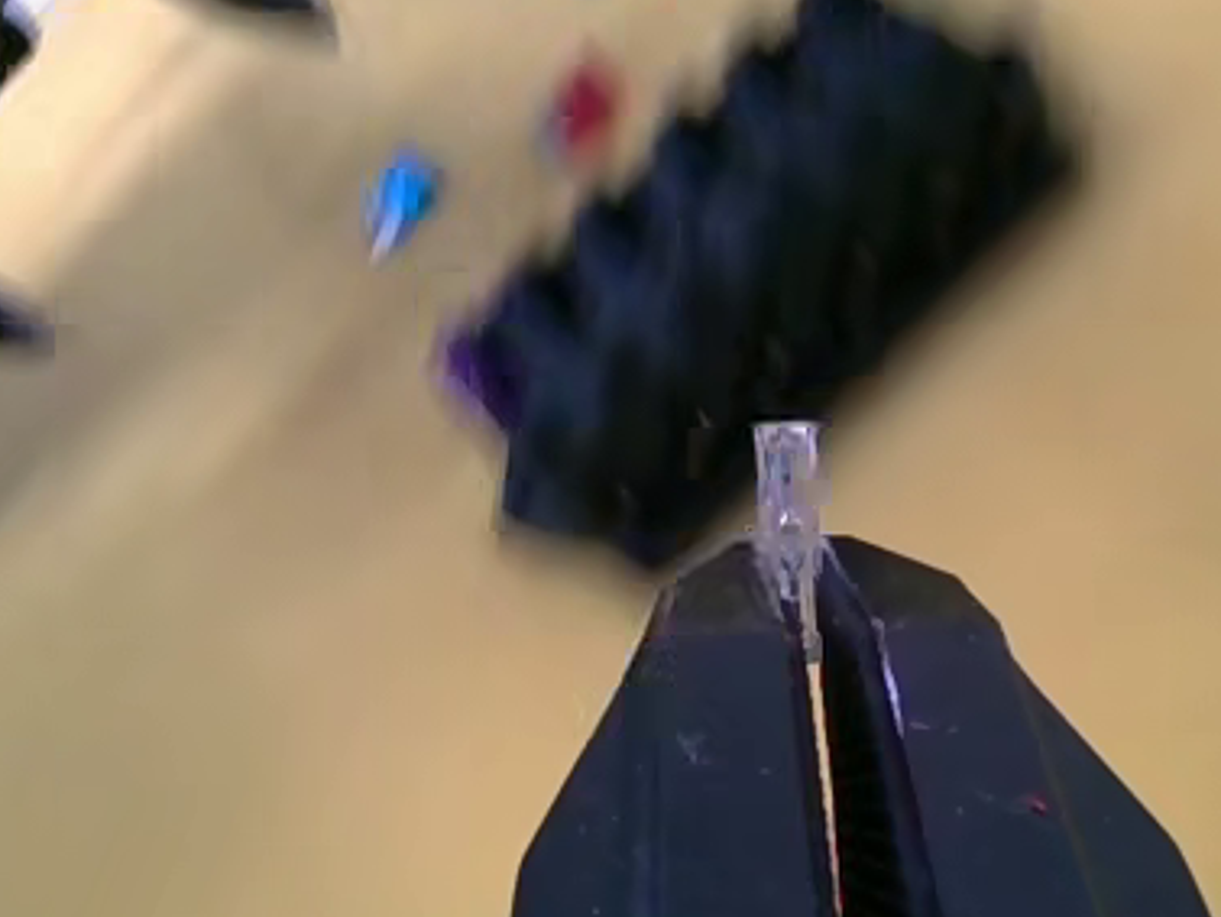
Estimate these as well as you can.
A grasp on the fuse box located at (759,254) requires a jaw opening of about 5 centimetres.
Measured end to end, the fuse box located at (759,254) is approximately 11 centimetres.
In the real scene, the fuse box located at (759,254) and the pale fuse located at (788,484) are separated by 10 centimetres, point to point.
